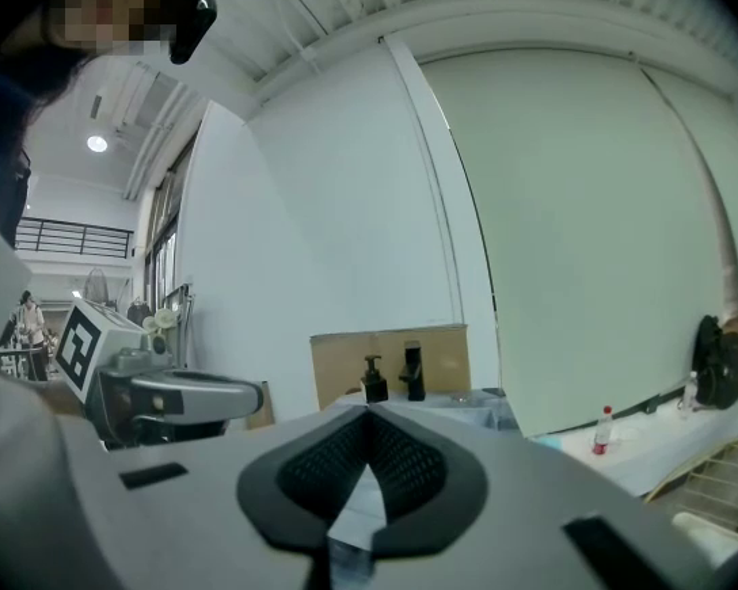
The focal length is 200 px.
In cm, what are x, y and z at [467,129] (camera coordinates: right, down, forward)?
(45.1, -76.8, 74.8)

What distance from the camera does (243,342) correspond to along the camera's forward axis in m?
1.036

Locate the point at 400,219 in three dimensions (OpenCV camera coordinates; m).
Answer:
(0.115, -0.274, 0.711)

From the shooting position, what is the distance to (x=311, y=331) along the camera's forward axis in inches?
33.16

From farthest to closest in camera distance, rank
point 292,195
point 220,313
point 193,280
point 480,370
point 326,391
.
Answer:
point 193,280
point 220,313
point 292,195
point 326,391
point 480,370

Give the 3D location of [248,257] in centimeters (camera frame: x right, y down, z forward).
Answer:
(-66.9, -21.7, 104.0)

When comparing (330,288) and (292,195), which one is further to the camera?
(292,195)

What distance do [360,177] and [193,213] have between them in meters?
1.717

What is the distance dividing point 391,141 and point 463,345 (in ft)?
2.706

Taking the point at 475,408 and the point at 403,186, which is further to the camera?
the point at 403,186

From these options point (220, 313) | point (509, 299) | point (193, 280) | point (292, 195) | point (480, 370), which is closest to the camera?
point (480, 370)

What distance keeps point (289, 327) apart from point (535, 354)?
102.8 centimetres

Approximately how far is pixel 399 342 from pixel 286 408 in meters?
0.693

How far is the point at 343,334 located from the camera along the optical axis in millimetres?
758

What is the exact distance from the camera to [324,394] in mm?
779

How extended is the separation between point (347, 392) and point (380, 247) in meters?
0.535

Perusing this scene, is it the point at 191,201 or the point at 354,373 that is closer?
the point at 354,373

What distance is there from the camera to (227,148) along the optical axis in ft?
4.278

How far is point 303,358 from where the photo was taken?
2.807ft

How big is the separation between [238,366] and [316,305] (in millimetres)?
719

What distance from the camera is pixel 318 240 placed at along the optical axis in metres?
0.850

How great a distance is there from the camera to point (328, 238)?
2.713ft

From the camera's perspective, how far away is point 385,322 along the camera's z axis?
2.344ft
